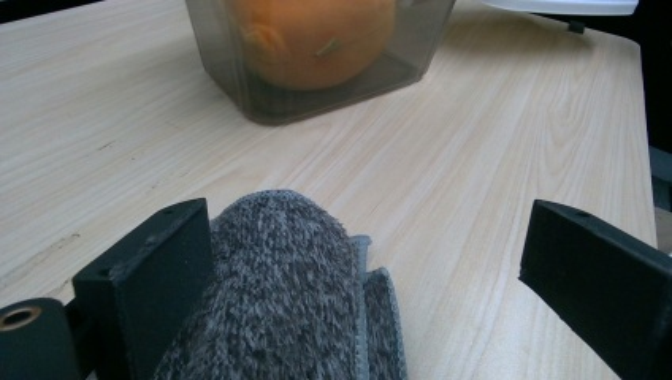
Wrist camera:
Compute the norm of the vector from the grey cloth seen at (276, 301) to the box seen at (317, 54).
7.2 inches
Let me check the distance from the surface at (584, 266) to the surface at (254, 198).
4.8 inches
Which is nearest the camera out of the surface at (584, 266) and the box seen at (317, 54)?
The surface at (584, 266)
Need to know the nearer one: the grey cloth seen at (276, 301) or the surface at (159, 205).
The grey cloth seen at (276, 301)
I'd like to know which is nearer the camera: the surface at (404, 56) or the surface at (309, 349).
The surface at (309, 349)
